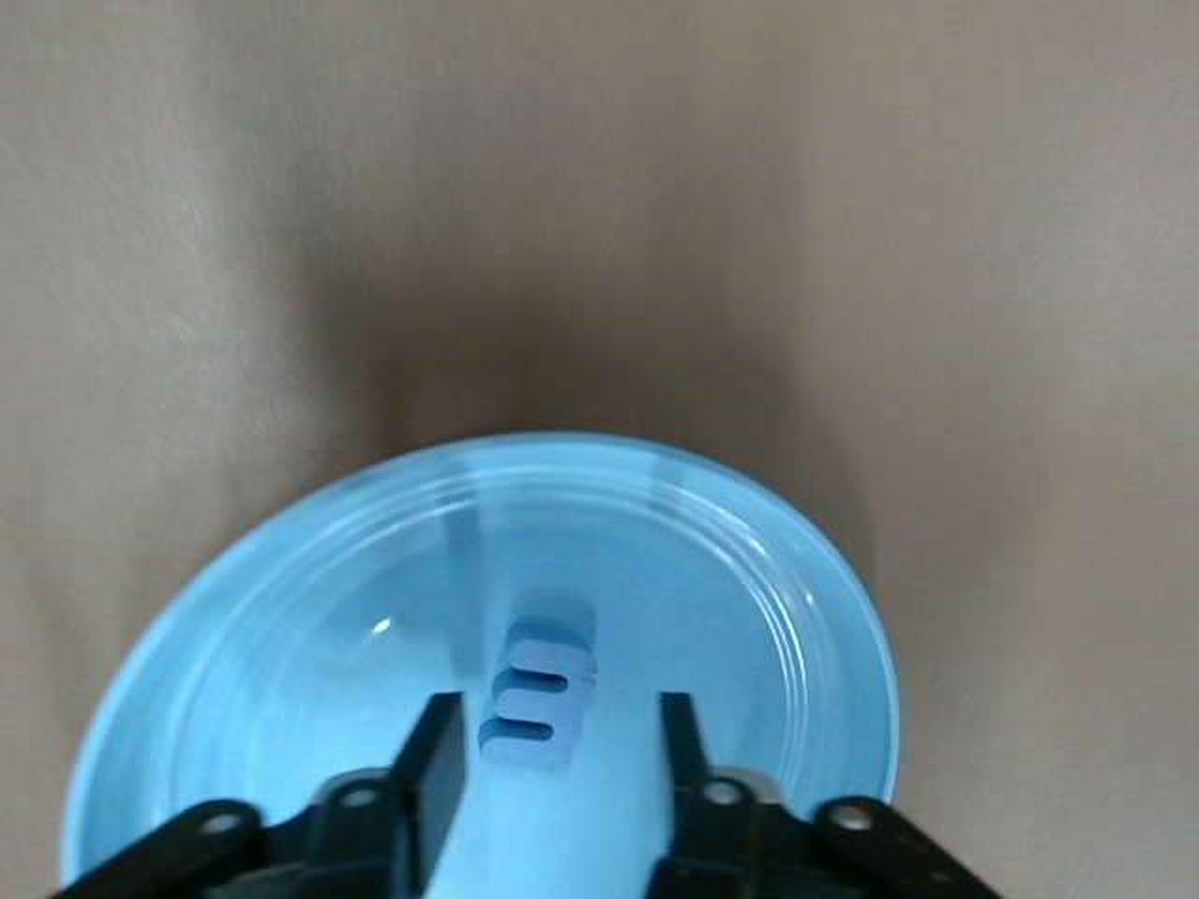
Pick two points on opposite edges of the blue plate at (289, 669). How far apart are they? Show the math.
True span ≈ 17.7 cm
Opposite edges: (122, 666), (890, 666)
Span in the image = 890 - 122 = 768 px
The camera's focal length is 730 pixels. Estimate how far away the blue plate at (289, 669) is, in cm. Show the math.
Depth = focal length × true span / span in the image = 730 × 17.7 / 768 = 16.8 cm
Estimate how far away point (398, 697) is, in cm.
17.8
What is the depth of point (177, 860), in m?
0.099
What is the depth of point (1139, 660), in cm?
24.4
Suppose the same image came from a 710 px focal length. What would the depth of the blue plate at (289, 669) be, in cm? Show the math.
Depth = focal length × true span / span in the image = 710 × 17.7 / 768 = 16.4 cm
